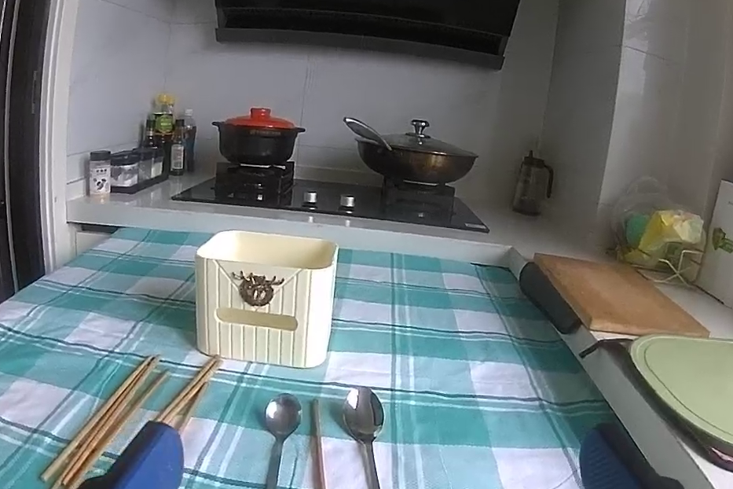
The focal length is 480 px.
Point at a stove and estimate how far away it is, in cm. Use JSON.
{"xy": [236, 186], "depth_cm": 119.7}
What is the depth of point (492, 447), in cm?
45.8
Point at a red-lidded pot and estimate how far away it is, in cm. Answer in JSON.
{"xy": [258, 140], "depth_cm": 116.7}
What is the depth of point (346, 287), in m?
0.83
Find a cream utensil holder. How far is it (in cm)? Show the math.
Position in the image: (262, 288)
Endpoints: (196, 292), (332, 305)
Apparent size = sqrt((332 - 196)**2 + (305 - 292)**2) = 137 px
Physical size ~ 16.0 cm
Distance from the camera = focal length * physical size / apparent size = 480 * 16.0 / 137 = 56.1 cm
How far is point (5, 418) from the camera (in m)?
0.36
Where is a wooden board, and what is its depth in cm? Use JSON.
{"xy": [612, 299], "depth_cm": 68.9}
